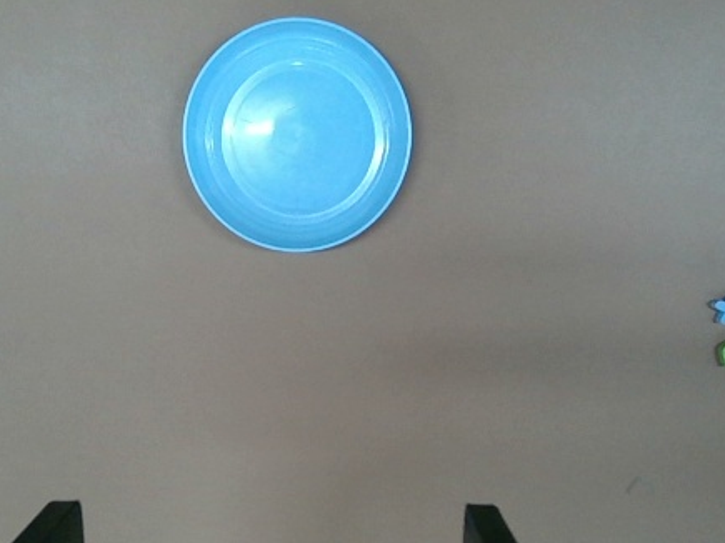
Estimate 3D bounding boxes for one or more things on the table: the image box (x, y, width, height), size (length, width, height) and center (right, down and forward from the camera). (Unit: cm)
blue plate: [183, 18, 229, 234], [19.5, 19.4, 2.1], [-5.8, -11.8, 57.8] cm

